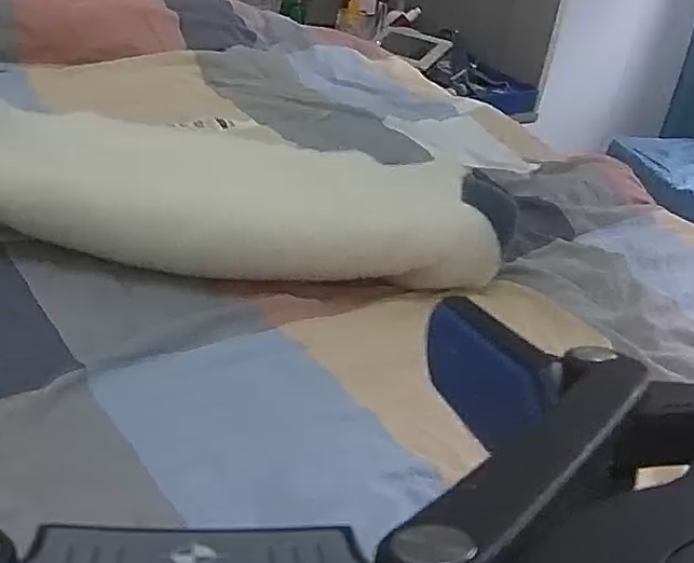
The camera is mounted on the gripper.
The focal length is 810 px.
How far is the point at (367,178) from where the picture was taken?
The depth is 0.722 metres.
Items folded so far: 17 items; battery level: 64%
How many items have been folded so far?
17 items
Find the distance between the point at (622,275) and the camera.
The camera is 0.771 metres from the point at (622,275).
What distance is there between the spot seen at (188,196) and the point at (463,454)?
Straight line: 0.295 metres.
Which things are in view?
A long cream-coloured soft item on a patchwork-patterned bedspread, part of a black and blue gripper, a blue object at the right, and some clutter in the background.
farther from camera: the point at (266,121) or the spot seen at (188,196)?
Looks like the point at (266,121).
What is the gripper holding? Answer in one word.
Nothing
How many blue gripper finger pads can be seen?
One
